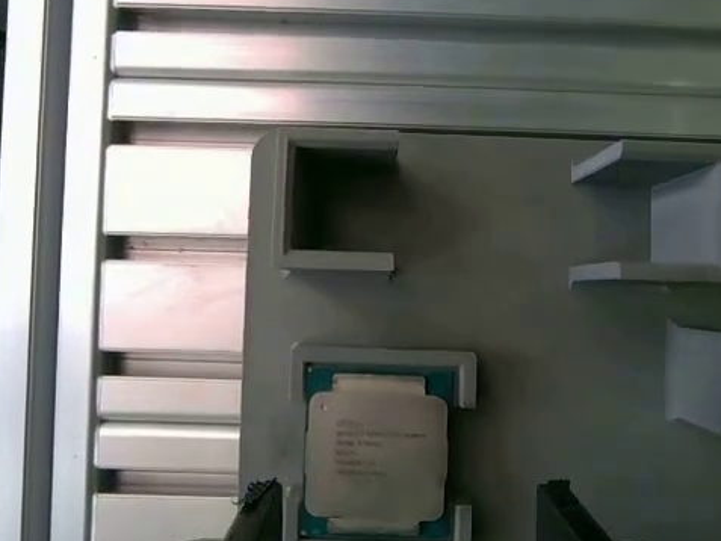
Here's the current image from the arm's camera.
Operator: What is the distance between the camera and pixel (446,52), in cm?
Robot: 20.7 centimetres
Operator: Pixel (674,322) from pixel (596,322), distance, in cm?
Robot: 2.7 centimetres
Operator: Depth to pixel (612,476), please. Give it in cm.
Robot: 19.7 centimetres
Operator: Please report the distance between the lens and pixel (319,328). Give it in cm.
Robot: 19.8 centimetres
Operator: Work out how far pixel (596,322) is from the camera's viewpoint. Give it in cm.
Robot: 19.8 centimetres
Operator: At what distance from the camera does pixel (431,369) appear, in cm?
Robot: 18.7 centimetres
